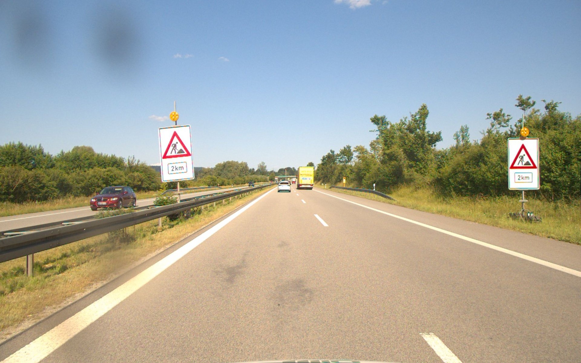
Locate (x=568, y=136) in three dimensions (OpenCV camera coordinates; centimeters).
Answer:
(1296, -190, 2314)

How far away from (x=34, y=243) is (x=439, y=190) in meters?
36.1

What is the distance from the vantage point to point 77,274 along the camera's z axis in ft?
24.8

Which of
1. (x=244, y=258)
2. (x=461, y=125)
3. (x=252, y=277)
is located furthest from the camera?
(x=461, y=125)

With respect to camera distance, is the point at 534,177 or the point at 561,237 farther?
the point at 534,177

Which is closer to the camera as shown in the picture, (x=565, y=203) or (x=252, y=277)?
(x=252, y=277)

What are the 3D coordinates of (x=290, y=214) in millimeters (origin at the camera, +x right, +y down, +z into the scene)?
(-190, 1543, 21693)

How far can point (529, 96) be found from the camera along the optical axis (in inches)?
1339

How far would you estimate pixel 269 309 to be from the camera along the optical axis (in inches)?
228

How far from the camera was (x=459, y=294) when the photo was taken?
675cm

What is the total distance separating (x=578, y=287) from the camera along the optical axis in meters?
7.12

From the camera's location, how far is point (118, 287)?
680cm

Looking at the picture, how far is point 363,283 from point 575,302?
109 inches

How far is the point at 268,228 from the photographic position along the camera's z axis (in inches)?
605

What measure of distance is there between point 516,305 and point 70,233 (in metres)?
6.92

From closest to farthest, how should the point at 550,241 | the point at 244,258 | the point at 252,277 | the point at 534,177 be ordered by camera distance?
1. the point at 252,277
2. the point at 244,258
3. the point at 550,241
4. the point at 534,177

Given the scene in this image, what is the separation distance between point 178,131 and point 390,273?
12673mm

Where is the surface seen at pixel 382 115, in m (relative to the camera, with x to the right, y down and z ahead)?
(13.54, -9.34, 76.25)

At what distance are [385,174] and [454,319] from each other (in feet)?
184

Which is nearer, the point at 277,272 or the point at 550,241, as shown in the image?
the point at 277,272

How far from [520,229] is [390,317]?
12371mm

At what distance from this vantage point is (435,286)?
7.09 m

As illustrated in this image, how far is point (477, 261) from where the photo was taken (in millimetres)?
9449
